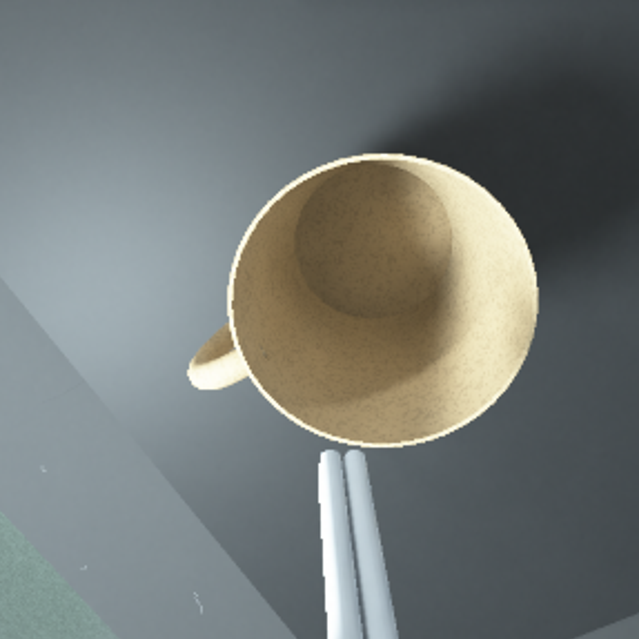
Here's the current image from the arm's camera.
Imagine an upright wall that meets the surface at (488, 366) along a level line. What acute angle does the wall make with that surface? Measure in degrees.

2 deg

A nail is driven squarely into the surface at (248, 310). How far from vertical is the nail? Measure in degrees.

88 deg

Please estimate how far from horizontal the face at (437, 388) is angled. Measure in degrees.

88 deg

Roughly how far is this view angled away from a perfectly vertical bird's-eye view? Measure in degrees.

19 deg

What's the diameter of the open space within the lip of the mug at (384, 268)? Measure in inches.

3.3in

